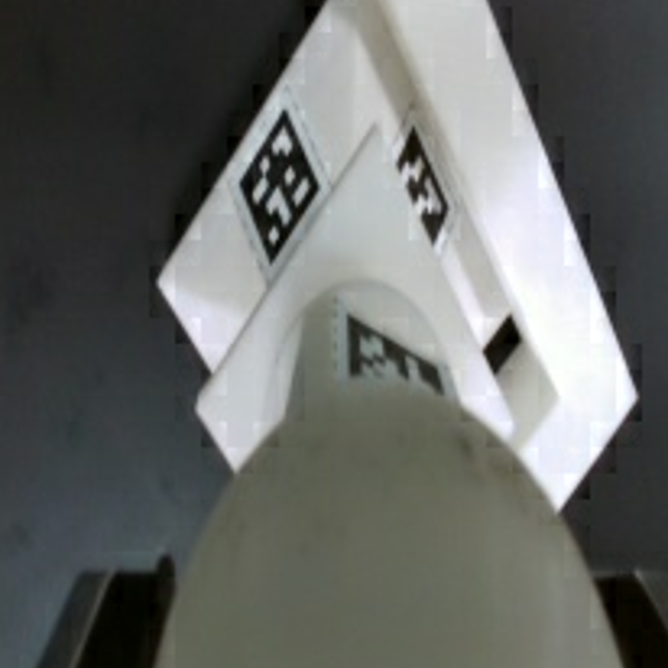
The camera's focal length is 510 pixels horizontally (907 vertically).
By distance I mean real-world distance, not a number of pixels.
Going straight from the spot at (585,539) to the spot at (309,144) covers 0.149 metres.
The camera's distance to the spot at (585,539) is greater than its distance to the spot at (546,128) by 0.035 metres.
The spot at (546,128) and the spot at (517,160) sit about 0.040 metres from each other.
